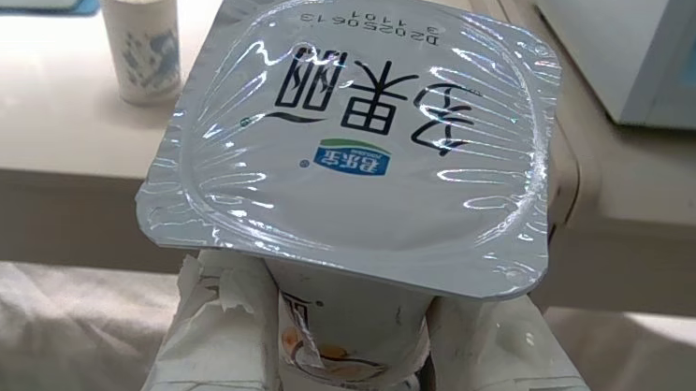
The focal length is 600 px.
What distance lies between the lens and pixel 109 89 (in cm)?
53.7

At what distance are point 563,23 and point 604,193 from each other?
261 millimetres

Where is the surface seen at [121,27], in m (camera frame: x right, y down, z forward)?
(-0.175, -0.129, 0.471)

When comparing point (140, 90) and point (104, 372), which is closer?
point (140, 90)

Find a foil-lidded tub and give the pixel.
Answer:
(350, 130)

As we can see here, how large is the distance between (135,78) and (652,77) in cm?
40.5

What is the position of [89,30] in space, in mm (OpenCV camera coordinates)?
(-272, -173, 639)

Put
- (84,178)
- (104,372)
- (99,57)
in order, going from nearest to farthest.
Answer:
(84,178) < (99,57) < (104,372)

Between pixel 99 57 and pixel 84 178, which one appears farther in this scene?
pixel 99 57

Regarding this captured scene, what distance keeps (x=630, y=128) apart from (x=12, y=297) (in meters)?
0.72

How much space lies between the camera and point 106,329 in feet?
2.38

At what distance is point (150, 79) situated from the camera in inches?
19.80

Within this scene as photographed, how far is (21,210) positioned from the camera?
1.477ft

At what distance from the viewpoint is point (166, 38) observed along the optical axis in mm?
492

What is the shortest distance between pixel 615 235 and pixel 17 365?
0.70m

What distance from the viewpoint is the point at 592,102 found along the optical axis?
22.64 inches

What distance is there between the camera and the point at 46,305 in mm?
736

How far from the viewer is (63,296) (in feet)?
2.44
